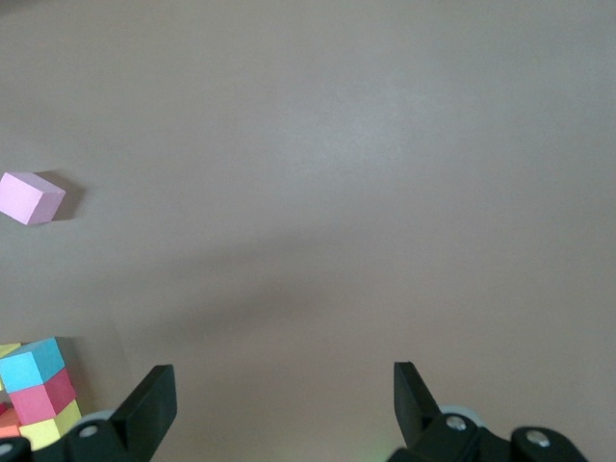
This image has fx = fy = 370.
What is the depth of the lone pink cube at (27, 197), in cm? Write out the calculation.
Actual span ≈ 7.9 cm
Edges: (15, 220), (39, 176)
Span in pixels = √((39 − 15)² + (220 − 176)²) = 50 px
Depth = focal length × actual span / span in pixels = 370 × 7.9 / 50 = 58.5 cm
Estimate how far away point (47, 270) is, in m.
0.642
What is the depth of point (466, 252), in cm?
65.2
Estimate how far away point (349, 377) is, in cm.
67.8
